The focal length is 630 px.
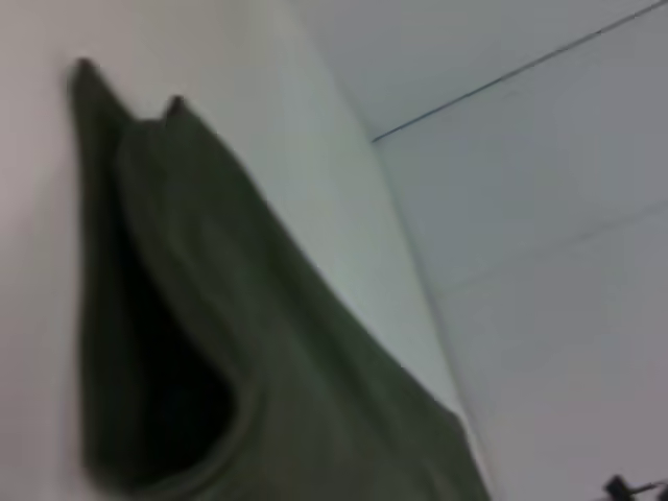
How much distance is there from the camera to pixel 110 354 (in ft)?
0.752

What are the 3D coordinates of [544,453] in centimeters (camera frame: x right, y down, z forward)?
(30.9, 28.3, 91.4)

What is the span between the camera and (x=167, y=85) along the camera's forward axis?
0.393 m

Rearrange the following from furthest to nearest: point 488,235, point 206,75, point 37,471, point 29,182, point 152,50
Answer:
point 488,235 > point 206,75 > point 152,50 > point 29,182 > point 37,471

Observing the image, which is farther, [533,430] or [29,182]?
[533,430]

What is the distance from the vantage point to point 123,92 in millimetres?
330

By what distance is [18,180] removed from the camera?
22.1 centimetres

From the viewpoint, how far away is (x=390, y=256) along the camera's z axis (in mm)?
966

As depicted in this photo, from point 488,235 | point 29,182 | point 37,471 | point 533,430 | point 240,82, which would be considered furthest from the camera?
point 488,235

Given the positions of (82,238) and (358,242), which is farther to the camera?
(358,242)

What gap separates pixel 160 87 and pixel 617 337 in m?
0.811

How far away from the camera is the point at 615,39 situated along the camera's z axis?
121.7 cm

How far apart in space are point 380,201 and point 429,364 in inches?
13.33

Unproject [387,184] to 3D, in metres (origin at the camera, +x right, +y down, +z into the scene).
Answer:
(0.121, -0.142, 1.271)

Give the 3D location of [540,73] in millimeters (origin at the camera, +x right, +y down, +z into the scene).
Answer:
(412, -352, 1243)

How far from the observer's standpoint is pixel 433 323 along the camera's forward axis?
1.093 m

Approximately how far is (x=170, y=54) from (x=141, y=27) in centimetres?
3.0

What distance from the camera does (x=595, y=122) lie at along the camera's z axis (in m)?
1.150

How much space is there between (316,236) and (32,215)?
373 mm

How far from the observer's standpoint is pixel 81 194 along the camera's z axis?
0.831ft

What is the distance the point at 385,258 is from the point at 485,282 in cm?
26.2

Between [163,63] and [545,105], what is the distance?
96.8cm

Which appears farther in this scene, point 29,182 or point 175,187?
point 175,187
